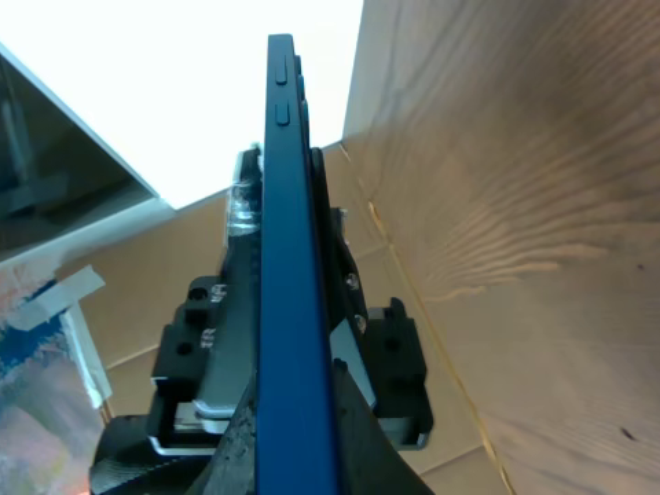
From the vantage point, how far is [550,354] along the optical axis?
45.6 centimetres

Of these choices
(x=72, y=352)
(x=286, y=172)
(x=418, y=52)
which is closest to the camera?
(x=286, y=172)

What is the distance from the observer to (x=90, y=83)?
1.443 feet

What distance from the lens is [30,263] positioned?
70.7 centimetres

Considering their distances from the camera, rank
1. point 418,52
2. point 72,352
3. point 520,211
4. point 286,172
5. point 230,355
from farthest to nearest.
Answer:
point 72,352 > point 418,52 > point 520,211 > point 230,355 > point 286,172

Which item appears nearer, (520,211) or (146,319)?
(520,211)

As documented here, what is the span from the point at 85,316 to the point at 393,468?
0.766 meters

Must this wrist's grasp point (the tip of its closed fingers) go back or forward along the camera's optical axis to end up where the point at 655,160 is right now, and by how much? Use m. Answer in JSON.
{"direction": "forward", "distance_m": 0.162}

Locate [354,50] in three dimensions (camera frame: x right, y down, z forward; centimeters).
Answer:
(3.0, -25.9, 58.9)

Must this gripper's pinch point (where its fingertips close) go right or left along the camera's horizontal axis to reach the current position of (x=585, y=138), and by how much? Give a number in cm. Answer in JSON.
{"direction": "right", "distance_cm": 16.9}

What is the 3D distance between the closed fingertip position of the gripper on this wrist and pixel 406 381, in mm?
79

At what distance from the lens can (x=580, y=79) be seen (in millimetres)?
278

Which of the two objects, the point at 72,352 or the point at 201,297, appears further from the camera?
the point at 72,352

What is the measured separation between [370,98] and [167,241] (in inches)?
16.17

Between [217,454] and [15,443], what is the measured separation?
797 mm

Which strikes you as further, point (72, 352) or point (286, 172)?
point (72, 352)

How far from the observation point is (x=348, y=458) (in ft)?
0.209

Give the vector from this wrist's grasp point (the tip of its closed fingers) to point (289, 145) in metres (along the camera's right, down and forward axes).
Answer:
(-0.001, -0.059, 0.012)

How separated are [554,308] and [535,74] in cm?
20.9

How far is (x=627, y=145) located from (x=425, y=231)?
38.3 cm

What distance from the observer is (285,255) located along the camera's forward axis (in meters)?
0.085

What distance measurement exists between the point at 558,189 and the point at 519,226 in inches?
3.00

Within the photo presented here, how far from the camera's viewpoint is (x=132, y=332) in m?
0.708

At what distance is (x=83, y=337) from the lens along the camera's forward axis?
69.3 centimetres

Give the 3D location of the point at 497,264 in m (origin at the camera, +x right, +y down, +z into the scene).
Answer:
(0.174, 0.018, 0.485)

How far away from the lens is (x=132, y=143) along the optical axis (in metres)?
0.571

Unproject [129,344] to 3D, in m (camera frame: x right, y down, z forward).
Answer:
(-0.328, 0.159, 0.703)
